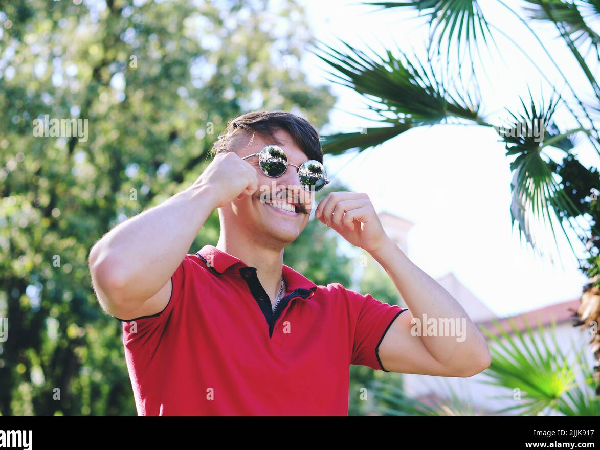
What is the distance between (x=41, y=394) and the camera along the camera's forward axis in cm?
1347

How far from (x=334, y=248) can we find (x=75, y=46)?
6.09 m

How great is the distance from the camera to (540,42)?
3.78m

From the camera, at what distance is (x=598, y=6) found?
14.1ft

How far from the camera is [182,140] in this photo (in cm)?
1257

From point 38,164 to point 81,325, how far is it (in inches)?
108

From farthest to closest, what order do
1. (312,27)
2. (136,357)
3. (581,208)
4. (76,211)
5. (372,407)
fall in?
(372,407) > (312,27) > (76,211) > (581,208) > (136,357)

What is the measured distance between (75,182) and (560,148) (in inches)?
352

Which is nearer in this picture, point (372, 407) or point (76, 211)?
point (76, 211)

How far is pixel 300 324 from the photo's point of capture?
2.15 m

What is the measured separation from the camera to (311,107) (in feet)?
39.1

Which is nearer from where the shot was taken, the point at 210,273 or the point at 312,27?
the point at 210,273

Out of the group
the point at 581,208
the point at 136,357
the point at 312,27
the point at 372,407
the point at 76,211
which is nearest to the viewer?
the point at 136,357

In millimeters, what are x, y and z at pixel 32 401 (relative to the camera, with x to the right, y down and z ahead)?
(-5405, 3577, 13613)

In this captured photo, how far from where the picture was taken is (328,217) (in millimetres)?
2234

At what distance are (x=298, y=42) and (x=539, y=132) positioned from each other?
9.97 meters

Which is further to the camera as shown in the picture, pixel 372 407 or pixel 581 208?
pixel 372 407

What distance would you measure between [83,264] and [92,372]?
4527mm

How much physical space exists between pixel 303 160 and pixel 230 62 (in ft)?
33.2

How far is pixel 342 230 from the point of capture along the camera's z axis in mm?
2300

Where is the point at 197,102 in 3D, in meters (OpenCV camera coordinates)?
(-1.75, -2.10, 11.53)

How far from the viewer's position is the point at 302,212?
2287 millimetres

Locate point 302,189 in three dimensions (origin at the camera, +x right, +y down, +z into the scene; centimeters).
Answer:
(1, -12, 224)
